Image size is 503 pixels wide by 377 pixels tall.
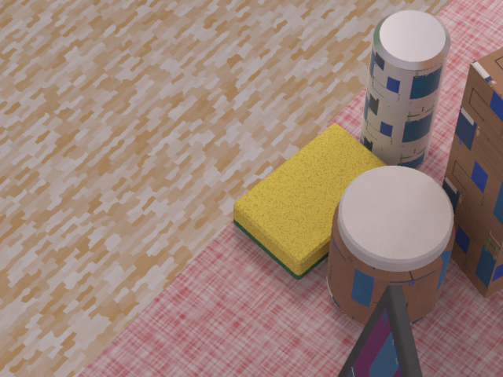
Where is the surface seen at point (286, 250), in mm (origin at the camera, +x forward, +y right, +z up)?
(972, 25, -44)

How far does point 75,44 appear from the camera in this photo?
2252mm

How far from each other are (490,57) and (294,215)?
0.210 meters

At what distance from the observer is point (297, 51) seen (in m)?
2.248

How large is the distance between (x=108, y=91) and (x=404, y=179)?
1329mm

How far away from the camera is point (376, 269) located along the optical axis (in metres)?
0.903

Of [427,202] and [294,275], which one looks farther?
[294,275]

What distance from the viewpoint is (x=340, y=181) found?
3.294 ft

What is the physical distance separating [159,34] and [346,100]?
330 mm

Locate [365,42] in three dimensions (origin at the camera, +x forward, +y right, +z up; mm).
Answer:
(2260, 188, 240)

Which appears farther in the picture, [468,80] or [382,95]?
[382,95]

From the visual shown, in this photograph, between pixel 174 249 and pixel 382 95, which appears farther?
pixel 174 249

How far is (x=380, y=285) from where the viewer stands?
91.0 cm

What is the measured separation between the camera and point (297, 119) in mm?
2174

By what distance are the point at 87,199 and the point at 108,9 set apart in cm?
37.6

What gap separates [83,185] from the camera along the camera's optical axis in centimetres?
210.3

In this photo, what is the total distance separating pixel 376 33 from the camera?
94.3 centimetres
